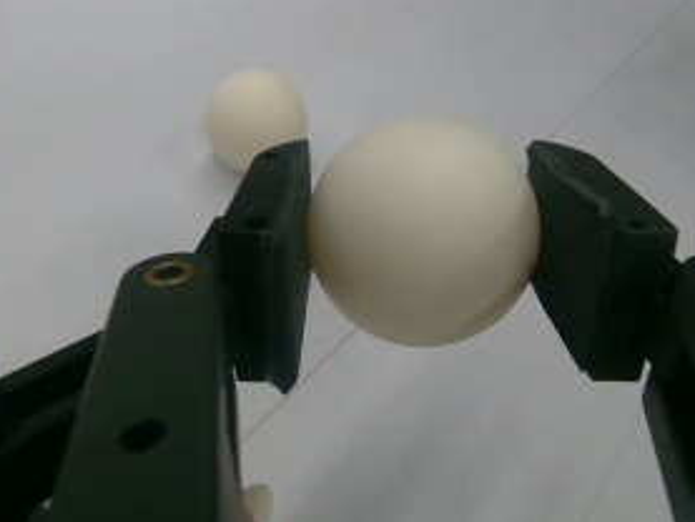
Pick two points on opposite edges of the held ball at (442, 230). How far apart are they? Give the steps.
True span: about 4.3 cm
Opposite edges: (309, 230), (538, 230)
Apparent span = 538 - 309 = 229 px
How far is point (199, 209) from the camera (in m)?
0.209
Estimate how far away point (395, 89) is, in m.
0.271
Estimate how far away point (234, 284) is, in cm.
8.2
